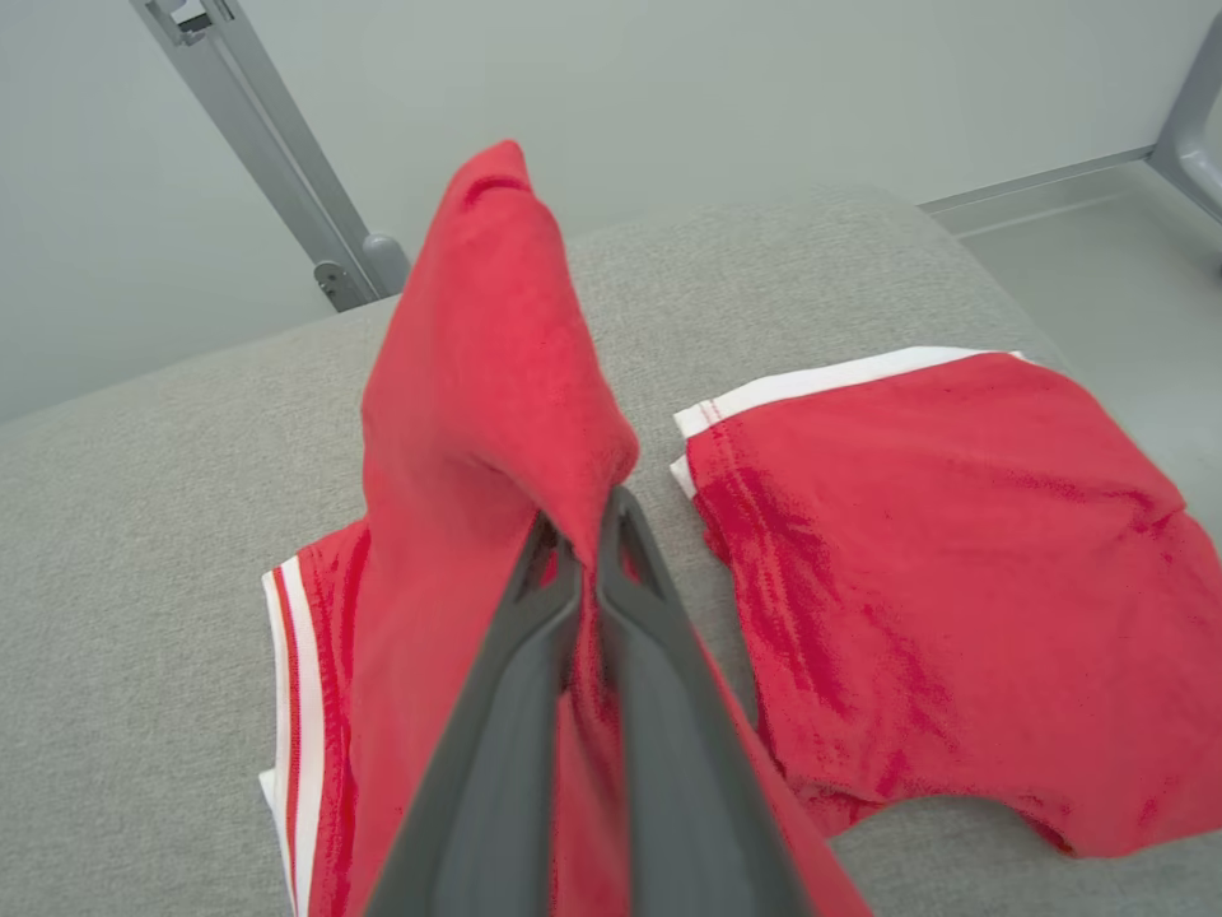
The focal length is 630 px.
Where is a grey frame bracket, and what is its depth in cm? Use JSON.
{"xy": [213, 49], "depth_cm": 53.1}
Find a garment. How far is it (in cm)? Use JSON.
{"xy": [999, 645], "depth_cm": 18.9}
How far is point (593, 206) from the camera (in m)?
0.714
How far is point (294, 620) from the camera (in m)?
0.269
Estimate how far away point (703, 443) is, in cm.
25.4
